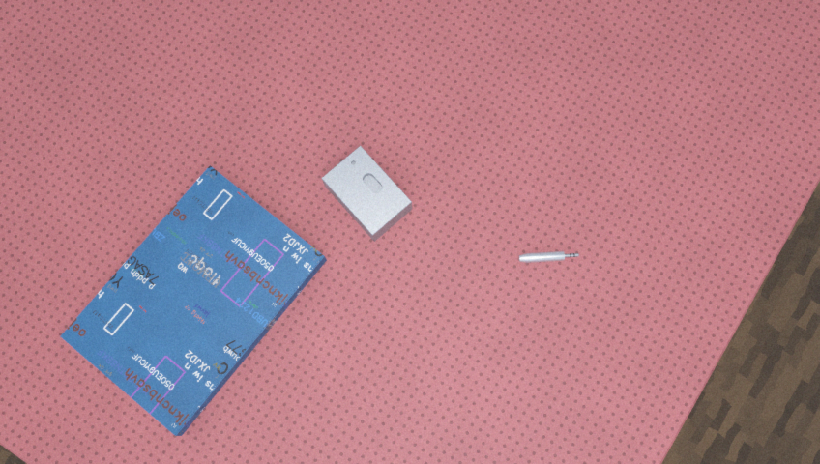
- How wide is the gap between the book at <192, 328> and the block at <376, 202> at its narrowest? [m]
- 0.044 metres
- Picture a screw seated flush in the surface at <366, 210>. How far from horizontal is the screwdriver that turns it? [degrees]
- 90 degrees
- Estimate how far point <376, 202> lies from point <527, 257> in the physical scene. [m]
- 0.147 metres
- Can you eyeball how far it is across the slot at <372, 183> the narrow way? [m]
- 0.011 metres
